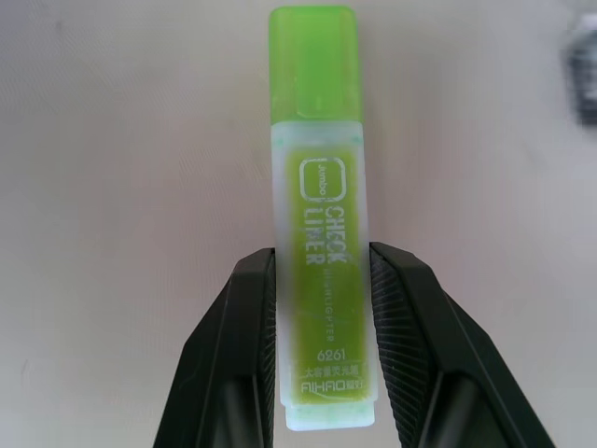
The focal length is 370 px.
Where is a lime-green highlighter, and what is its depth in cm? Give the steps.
Location: (326, 333)
Endpoints: (275, 219), (367, 214)
Size in the image = sqrt((367 - 275)^2 + (219 - 214)^2) = 92 px
Real size ≈ 2.2 cm
Depth = focal length * real size / size in the image = 370 * 2.2 / 92 = 8.8 cm
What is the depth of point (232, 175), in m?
0.110
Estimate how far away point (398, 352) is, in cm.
7.2
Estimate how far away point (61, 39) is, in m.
0.116
